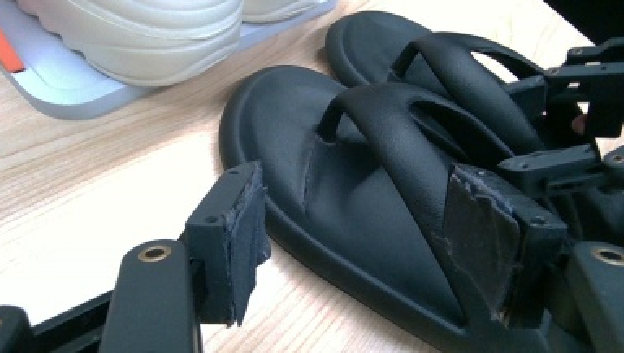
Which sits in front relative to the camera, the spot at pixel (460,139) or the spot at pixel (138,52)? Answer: spot at pixel (138,52)
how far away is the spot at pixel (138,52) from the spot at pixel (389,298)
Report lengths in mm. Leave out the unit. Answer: 167
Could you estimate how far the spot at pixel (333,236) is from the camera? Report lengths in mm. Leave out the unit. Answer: 176
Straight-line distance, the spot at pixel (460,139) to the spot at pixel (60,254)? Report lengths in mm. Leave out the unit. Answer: 210
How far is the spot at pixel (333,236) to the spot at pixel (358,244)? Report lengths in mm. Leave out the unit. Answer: 13
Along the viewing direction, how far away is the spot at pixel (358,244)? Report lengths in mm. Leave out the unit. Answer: 177
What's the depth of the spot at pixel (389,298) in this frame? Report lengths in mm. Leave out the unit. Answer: 166
